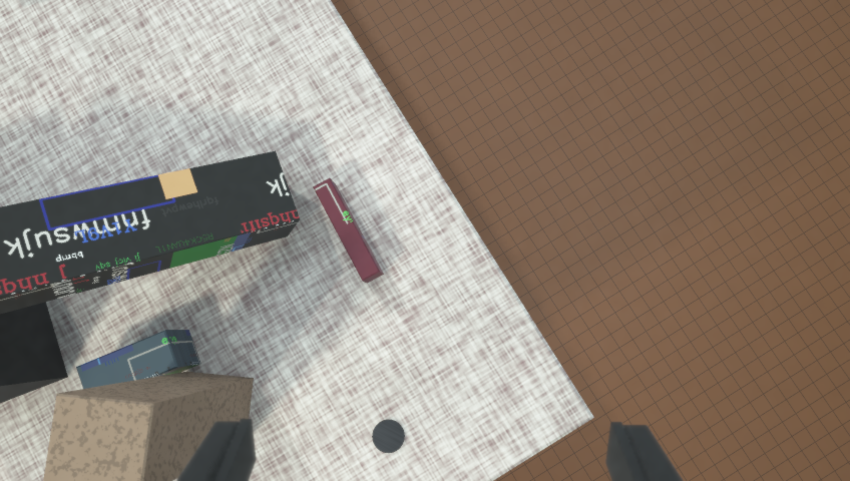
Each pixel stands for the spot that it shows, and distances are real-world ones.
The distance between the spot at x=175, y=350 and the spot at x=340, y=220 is 11.7 cm.
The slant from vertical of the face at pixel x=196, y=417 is 0°.
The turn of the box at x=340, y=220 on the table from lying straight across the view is 62°.
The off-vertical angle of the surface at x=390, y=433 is 90°.
